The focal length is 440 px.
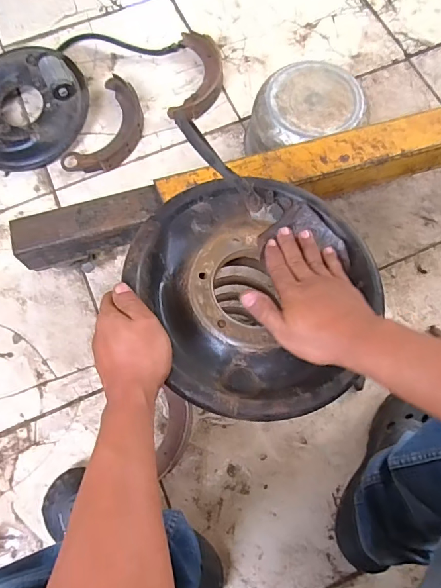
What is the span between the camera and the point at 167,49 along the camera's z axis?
3.098 ft

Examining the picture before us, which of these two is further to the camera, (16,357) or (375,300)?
(16,357)

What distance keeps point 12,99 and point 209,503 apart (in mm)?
871

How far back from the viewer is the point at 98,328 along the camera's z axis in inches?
15.91

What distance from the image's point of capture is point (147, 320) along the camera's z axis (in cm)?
39.4

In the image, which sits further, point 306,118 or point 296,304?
point 306,118

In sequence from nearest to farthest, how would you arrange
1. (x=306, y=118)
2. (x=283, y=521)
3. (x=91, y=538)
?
(x=91, y=538) < (x=283, y=521) < (x=306, y=118)

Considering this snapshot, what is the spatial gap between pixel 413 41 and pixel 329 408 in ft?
2.656

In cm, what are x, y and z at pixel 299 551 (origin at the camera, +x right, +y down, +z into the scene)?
(11.8, 38.4, 65.1)

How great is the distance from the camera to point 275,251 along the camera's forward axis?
1.539 feet

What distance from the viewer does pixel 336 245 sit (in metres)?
0.489

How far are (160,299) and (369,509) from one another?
0.378 metres

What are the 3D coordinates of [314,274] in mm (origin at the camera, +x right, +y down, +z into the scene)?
(96, -20, 444)

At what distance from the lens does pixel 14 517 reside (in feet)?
2.214

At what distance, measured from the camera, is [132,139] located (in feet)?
2.824

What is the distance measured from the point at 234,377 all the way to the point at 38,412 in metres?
0.444

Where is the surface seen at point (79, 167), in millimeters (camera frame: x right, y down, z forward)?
(-277, -249, 854)

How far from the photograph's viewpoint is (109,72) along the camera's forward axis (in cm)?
93.2

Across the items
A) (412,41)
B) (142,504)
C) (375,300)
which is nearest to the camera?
(142,504)

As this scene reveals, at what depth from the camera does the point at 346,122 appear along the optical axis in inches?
29.18

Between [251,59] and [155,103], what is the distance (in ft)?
0.746

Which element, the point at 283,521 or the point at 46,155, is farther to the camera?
the point at 46,155
